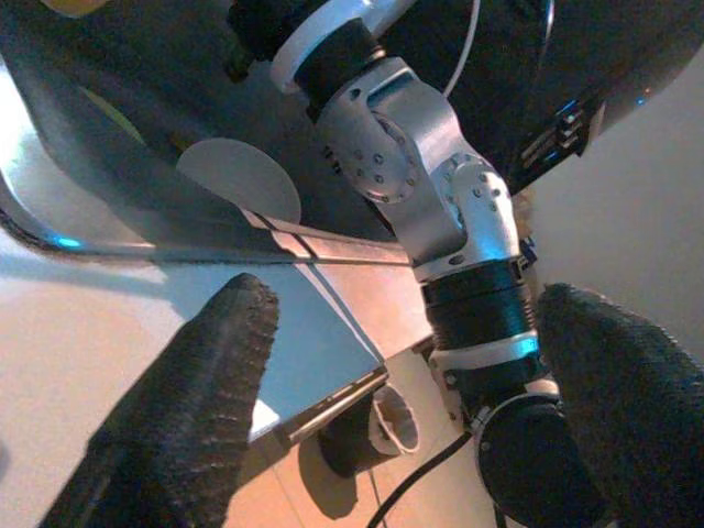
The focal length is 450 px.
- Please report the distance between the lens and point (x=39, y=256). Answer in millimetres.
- approximately 121 mm
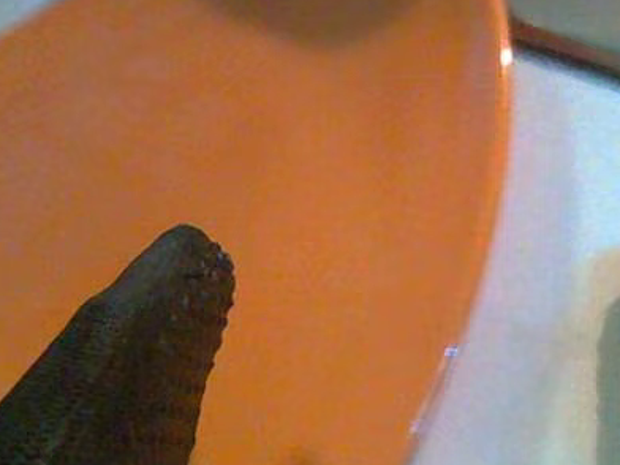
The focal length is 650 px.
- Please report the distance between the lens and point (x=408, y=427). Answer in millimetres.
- approximately 103 mm
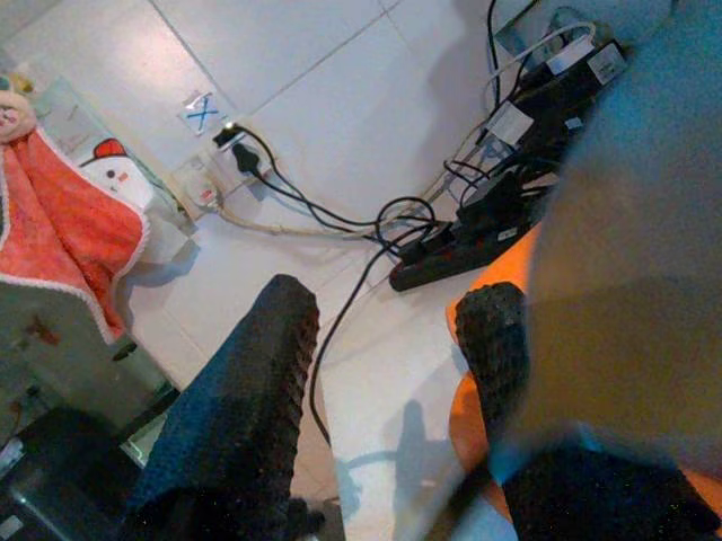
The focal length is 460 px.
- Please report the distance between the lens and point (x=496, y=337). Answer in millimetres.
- approximately 91 mm
